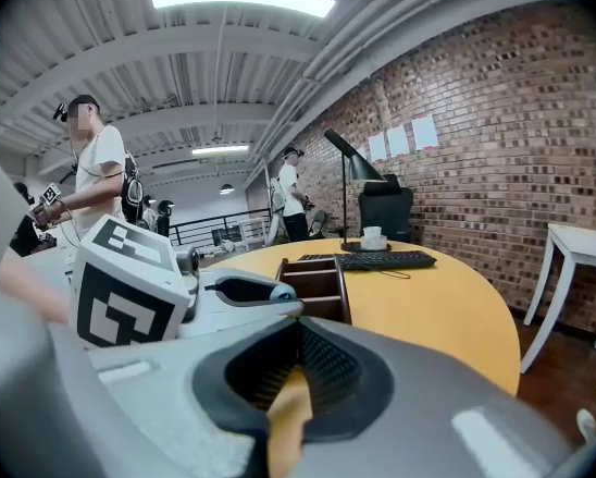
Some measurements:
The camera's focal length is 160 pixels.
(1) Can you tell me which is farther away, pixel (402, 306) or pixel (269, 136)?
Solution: pixel (269, 136)
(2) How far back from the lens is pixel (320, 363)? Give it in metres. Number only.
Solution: 0.08
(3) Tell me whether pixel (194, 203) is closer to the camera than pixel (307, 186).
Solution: No.
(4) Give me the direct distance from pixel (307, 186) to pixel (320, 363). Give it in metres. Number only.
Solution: 3.32
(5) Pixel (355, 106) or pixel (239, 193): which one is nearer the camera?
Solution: pixel (355, 106)
